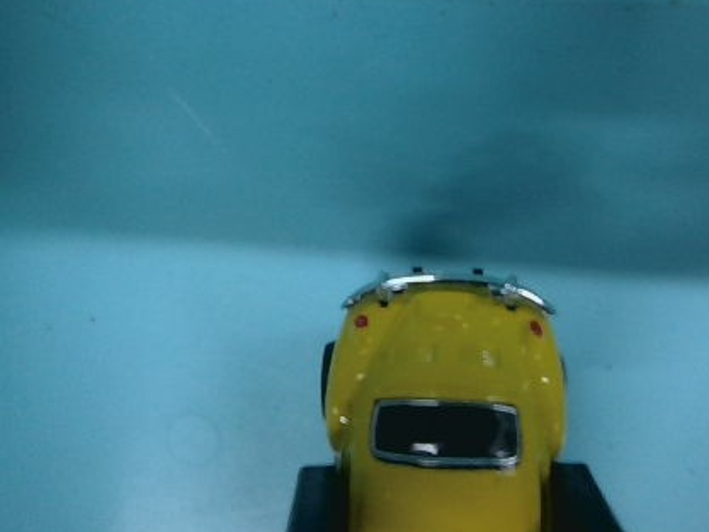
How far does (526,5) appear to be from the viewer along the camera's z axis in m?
0.171

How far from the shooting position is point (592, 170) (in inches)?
6.89

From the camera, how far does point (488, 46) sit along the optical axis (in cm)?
17.4

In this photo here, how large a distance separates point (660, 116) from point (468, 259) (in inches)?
2.12

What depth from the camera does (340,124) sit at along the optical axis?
0.183 meters

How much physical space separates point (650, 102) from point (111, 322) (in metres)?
0.140

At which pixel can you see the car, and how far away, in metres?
(446, 447), 0.137 metres

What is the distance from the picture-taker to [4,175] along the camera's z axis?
7.89 inches

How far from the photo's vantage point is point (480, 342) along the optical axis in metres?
0.146

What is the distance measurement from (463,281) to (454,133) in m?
0.041

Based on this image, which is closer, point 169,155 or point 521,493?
point 521,493

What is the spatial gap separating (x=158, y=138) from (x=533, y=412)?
0.361 feet

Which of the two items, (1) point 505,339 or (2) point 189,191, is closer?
(1) point 505,339

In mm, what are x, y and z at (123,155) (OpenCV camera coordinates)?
(-57, -27, 194)

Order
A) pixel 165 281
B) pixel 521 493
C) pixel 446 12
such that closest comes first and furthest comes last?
pixel 521 493, pixel 446 12, pixel 165 281

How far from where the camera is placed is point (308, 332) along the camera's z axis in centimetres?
19.4

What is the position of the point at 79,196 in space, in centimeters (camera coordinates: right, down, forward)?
(-6.8, -1.7, 19.8)

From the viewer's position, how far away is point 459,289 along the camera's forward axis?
0.154m
